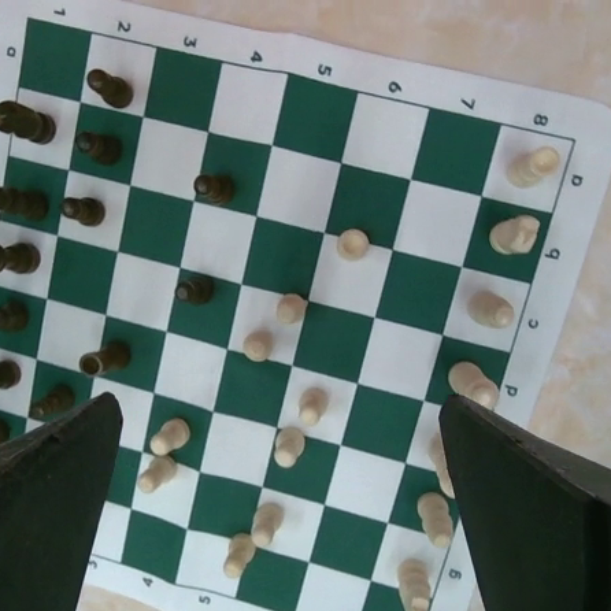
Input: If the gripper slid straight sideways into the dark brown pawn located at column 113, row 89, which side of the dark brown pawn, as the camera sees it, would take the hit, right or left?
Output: Right
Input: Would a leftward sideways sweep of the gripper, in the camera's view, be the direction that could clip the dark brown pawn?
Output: Yes
